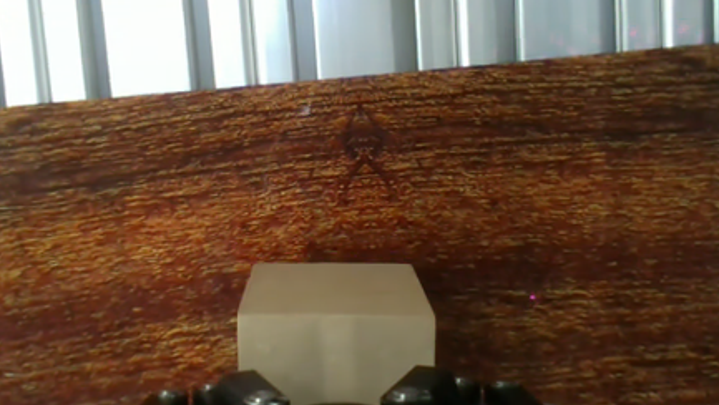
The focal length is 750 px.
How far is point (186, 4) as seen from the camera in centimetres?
28.6

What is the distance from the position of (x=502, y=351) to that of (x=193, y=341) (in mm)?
124

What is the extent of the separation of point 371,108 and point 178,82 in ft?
0.249

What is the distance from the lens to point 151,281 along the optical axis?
0.975 feet

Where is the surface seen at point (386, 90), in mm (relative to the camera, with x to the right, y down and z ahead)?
(10, -44, 291)

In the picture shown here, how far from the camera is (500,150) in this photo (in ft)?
0.969

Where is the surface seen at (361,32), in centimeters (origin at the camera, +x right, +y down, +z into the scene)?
(0.1, -6.6, 29.0)

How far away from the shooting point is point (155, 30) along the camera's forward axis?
28.7 cm

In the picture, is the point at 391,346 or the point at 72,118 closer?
the point at 391,346

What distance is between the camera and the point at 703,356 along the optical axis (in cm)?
31.1

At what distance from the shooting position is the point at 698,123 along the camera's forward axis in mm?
297

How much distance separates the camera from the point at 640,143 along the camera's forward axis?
0.297 m

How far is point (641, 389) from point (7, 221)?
0.857 ft

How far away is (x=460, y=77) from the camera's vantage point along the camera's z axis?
0.954 feet

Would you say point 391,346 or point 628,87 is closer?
point 391,346

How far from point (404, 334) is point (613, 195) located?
14.1 centimetres
